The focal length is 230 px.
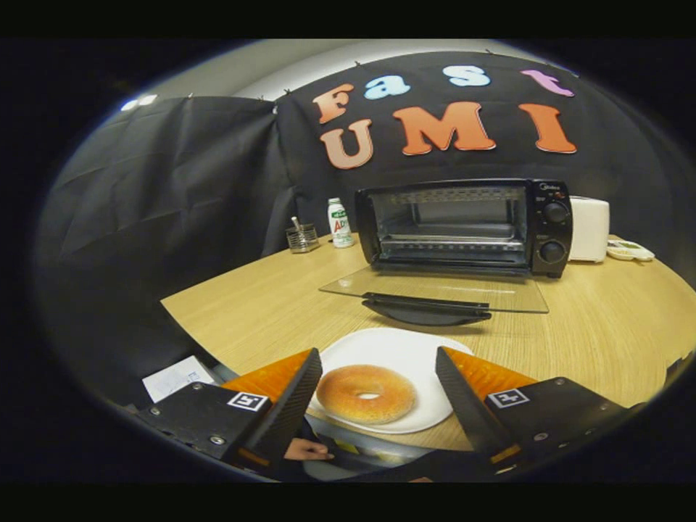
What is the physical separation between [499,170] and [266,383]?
0.928 m

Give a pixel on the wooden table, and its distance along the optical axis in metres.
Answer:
(256, 312), 0.393 metres

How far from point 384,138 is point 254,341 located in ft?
3.189

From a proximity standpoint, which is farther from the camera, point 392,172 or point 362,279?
point 392,172

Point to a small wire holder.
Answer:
(302, 238)

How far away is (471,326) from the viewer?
0.235 meters

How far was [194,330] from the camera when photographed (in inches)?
14.73

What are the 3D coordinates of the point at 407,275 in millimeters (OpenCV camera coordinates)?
(113, 32, 434)

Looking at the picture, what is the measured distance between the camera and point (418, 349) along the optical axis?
0.698ft

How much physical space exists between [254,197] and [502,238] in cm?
118.5

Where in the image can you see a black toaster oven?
(466, 226)

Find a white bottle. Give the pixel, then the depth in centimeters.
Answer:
(340, 222), 75.6 centimeters

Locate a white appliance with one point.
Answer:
(589, 229)

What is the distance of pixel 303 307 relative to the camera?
37.8 centimetres

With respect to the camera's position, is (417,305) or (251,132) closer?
(417,305)

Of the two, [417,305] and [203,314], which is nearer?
[417,305]

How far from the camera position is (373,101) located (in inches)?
31.20

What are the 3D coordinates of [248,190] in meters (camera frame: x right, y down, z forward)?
(-0.548, -0.433, 1.124)

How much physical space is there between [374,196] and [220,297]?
1.442ft

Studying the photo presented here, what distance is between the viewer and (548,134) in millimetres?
454

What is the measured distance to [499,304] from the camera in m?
0.265

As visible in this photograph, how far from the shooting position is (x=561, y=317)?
0.186 m

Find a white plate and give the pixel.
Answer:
[408,355]
